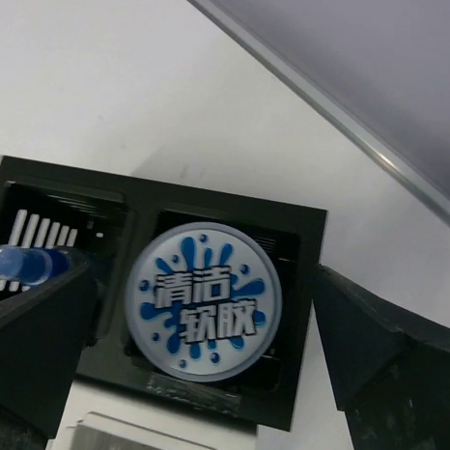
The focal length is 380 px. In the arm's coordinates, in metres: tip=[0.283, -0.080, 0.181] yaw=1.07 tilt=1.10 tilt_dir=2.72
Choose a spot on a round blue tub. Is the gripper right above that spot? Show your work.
Round blue tub: at (204, 300)
Spot straight below the gripper: (204, 275)
Gap right in the picture ~ -0.001 m
Gap up in the picture ~ -0.009 m
Picture right, in the arm's axes = (cos(yaw), sin(yaw)) = (cos(1.07), sin(1.07)) = (0.480, 0.877)
Picture up, in the arm's axes = (-sin(yaw), cos(yaw)) = (-0.877, 0.480)
Move = gap right * picture right + gap up * picture up = -0.001 * (0.480, 0.877) + (-0.009) * (-0.877, 0.480) = (0.007, -0.005) m
Target = tip + move = (0.283, -0.080) + (0.007, -0.005) = (0.290, -0.085) m
Length of the move = sqrt(0.007**2 + (-0.005)**2) = 0.009 m
Lined up (within 0.02 m)? 0.009 < 0.02, so yes
